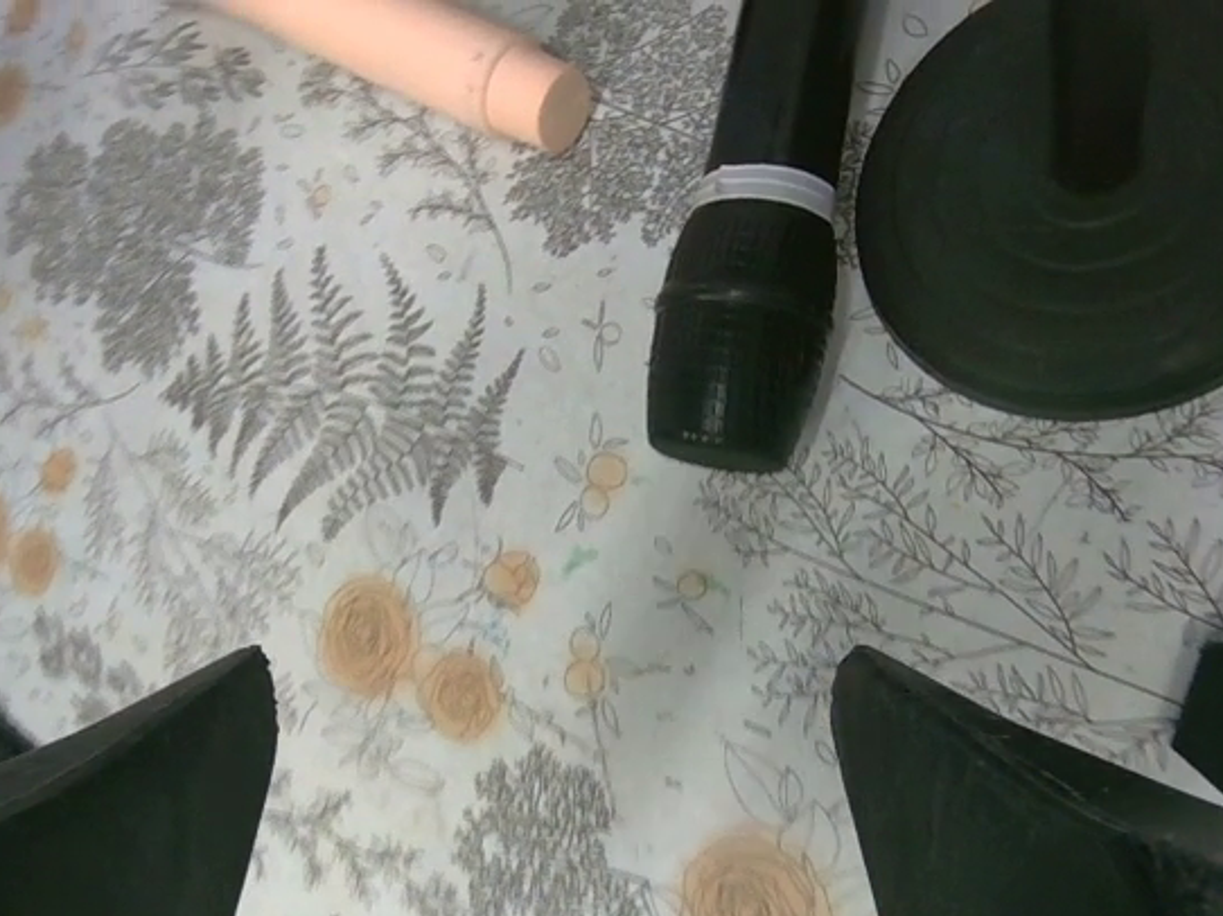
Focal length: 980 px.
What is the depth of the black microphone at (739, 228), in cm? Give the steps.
True size ≈ 3.6 cm
Edges: (686, 223), (834, 239)
Apparent size = √((834 - 686)² + (239 - 223)²) = 149 px
Depth = focal length · true size / apparent size = 980 · 3.6 / 149 = 23.7 cm
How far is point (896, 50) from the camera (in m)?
0.260
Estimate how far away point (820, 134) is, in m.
0.237
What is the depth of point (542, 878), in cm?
28.4
